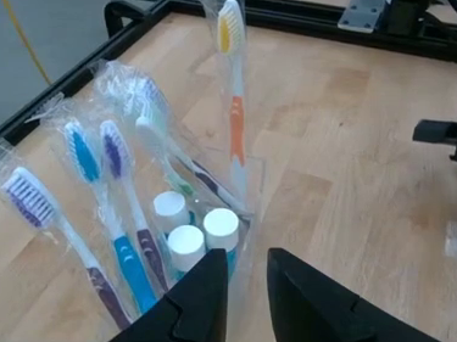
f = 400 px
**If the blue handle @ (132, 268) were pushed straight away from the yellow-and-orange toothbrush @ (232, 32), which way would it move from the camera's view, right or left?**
left

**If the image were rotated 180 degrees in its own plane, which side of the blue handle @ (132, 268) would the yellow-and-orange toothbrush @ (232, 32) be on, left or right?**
left

